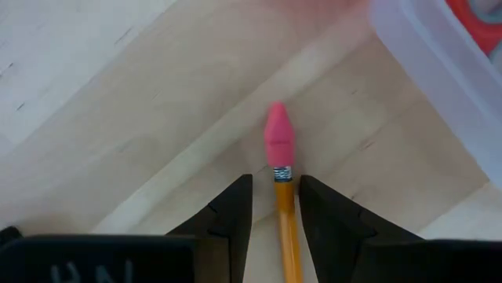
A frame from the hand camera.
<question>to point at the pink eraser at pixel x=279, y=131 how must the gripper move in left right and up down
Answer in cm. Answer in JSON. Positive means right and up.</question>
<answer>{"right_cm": 0.0, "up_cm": 2.6}</answer>
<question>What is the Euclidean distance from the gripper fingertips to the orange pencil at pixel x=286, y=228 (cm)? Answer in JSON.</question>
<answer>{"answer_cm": 1.7}</answer>
